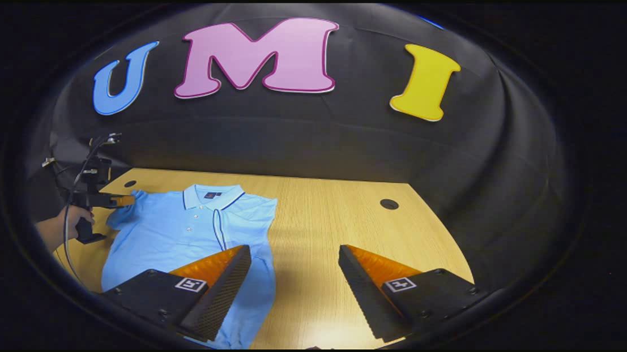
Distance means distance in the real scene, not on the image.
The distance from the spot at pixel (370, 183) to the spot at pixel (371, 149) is 15.6 cm.
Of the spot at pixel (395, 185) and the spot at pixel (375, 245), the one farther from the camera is the spot at pixel (395, 185).
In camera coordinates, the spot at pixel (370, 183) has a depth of 58.7 cm.
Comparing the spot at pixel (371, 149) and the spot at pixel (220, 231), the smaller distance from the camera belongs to the spot at pixel (220, 231).
